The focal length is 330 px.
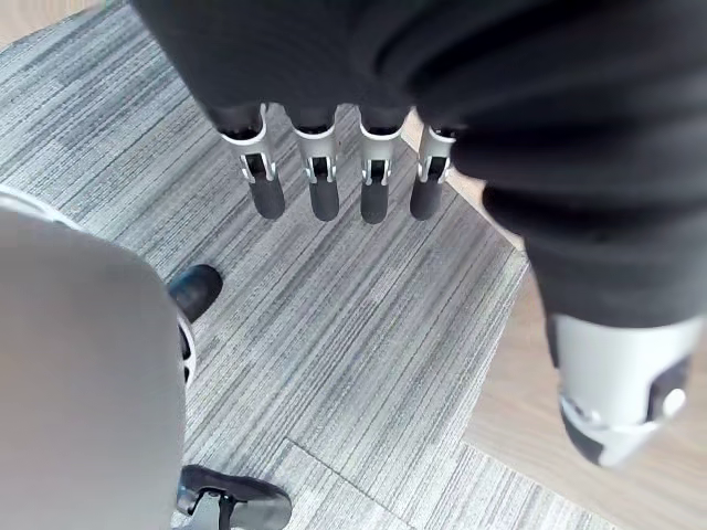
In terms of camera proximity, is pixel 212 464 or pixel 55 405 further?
pixel 212 464

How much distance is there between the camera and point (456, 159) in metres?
0.061

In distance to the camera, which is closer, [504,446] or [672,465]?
[672,465]

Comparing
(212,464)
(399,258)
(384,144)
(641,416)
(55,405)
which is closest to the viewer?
(641,416)

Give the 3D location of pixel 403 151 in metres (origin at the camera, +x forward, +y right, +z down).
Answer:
(0.703, 0.084, -0.258)

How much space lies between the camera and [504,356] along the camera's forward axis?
2.088ft

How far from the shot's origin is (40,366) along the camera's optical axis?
0.092m

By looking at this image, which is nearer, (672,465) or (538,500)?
(672,465)

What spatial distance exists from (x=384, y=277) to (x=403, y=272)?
1.67 inches

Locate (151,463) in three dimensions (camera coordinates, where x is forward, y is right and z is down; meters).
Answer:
(0.114, -0.072, 0.064)

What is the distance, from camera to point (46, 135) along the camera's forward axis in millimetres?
511

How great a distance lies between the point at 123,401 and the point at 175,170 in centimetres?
55.7

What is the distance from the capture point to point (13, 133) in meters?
0.497

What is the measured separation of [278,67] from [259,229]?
561 millimetres

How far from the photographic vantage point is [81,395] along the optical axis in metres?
0.098

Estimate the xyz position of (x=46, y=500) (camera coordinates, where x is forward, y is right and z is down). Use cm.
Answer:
(8.8, -8.5, 6.0)

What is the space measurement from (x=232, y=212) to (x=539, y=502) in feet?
2.739

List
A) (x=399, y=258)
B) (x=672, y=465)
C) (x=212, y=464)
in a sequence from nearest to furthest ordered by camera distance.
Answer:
(x=672, y=465), (x=212, y=464), (x=399, y=258)

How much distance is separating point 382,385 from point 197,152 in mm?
529

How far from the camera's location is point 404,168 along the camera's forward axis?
70.0cm

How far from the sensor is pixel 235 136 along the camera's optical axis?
0.110 meters

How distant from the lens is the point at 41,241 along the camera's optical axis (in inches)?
4.14

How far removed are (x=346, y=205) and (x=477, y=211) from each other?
11.83 inches
